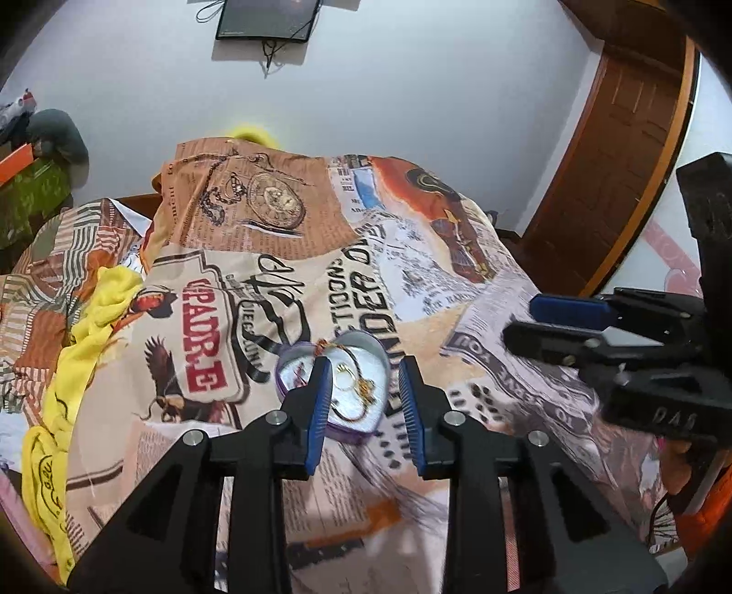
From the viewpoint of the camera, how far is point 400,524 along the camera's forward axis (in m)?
0.142

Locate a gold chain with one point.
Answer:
(361, 389)

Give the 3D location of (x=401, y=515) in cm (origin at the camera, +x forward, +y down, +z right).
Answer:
(14.8, 15.2, 2.4)

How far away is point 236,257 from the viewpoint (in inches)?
15.96

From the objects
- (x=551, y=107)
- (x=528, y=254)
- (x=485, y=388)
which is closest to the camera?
(x=485, y=388)

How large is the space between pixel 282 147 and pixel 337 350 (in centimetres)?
124.3

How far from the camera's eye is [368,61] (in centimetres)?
95.2

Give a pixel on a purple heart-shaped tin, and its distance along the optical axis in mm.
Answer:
[382, 360], 246 mm

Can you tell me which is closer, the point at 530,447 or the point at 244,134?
the point at 530,447

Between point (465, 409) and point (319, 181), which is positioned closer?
point (465, 409)

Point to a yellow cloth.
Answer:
(87, 338)

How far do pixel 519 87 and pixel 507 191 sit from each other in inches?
31.21

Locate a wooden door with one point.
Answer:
(617, 160)

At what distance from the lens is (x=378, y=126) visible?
1.223m

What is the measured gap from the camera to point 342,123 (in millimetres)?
1161

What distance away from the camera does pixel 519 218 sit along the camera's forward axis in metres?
2.013

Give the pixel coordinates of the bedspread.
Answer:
(457, 292)

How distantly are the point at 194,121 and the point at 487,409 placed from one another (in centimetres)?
141.0

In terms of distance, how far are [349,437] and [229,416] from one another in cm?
10.0

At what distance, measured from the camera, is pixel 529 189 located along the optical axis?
1.808 m

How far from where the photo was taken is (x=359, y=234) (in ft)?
1.672

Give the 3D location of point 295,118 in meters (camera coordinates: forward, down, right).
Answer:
(1.073, -0.804, -0.326)
